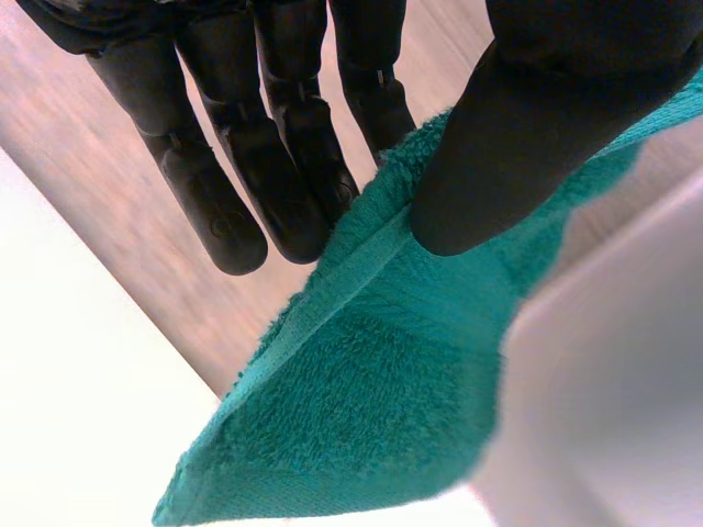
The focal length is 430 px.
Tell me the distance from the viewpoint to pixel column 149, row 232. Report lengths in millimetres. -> Estimated at 597 mm.
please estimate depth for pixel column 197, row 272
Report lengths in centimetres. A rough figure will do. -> I'd say 60 cm.
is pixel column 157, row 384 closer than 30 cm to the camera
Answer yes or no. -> no
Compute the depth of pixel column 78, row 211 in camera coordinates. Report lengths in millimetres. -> I'd estimate 594 mm.
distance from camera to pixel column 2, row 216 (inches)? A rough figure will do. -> Somewhere near 22 in.
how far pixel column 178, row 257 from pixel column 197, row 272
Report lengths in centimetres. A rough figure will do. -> About 3 cm.
